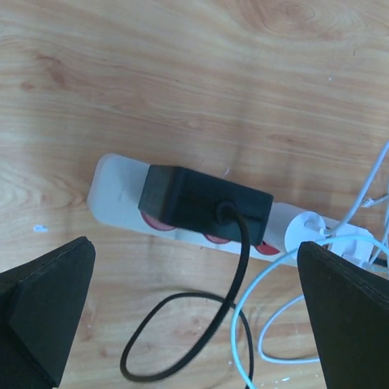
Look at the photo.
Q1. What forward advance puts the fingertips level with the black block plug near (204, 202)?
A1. 3.1 cm

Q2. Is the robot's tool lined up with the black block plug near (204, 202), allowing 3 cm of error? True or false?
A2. true

